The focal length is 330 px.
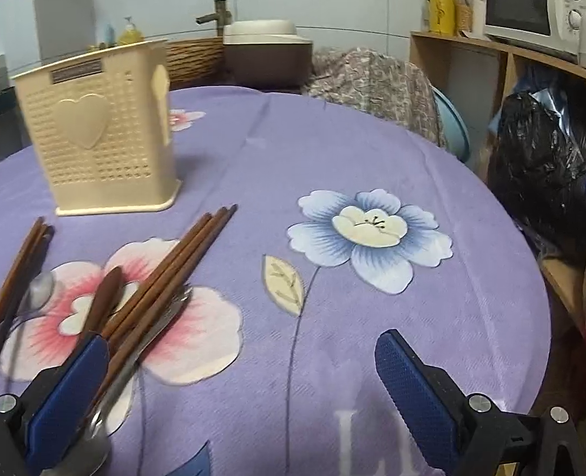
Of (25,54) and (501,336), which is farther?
(25,54)

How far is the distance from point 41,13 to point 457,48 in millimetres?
1507

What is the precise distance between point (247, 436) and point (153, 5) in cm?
139.9

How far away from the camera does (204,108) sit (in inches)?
23.15

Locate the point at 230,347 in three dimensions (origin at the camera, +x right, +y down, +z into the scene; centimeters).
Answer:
(-3.4, 6.1, 17.7)

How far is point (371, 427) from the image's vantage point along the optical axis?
0.461ft

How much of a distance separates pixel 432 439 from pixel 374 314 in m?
0.133

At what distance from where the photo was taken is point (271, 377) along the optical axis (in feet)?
0.534

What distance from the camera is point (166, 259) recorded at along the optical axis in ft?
0.747

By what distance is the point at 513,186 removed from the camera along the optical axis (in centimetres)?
60.4

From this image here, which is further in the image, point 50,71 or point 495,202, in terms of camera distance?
point 495,202

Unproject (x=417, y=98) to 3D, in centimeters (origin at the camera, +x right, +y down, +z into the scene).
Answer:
(35.9, -38.2, 82.9)

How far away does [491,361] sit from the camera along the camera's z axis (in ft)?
0.554

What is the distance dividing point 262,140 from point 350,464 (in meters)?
0.397

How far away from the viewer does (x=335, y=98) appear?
81.5 centimetres

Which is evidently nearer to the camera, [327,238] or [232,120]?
[327,238]

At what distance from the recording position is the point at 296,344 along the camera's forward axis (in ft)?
0.597

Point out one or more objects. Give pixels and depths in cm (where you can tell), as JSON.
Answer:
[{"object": "white microwave", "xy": [527, 6]}, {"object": "black plastic bag", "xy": [554, 171]}, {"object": "shiny metal spoon", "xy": [89, 442], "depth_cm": 11.5}]
